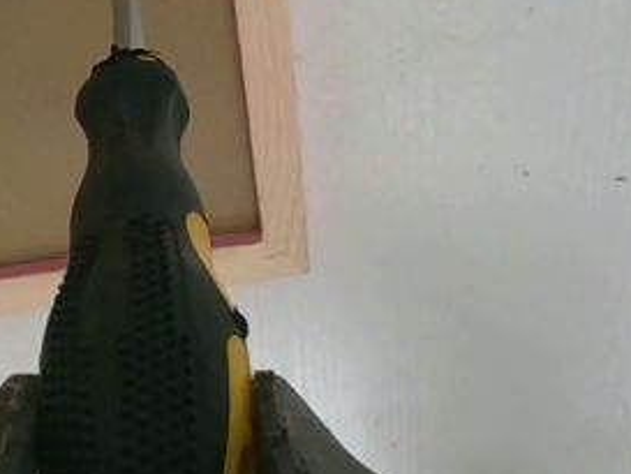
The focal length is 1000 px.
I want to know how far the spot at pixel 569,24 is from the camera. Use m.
0.318 m
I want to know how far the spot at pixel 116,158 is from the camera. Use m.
0.161 m
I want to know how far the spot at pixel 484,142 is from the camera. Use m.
0.333 m
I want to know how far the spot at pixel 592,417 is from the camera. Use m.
0.397 m
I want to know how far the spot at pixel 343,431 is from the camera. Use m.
0.383 m
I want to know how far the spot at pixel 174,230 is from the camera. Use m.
0.146 m
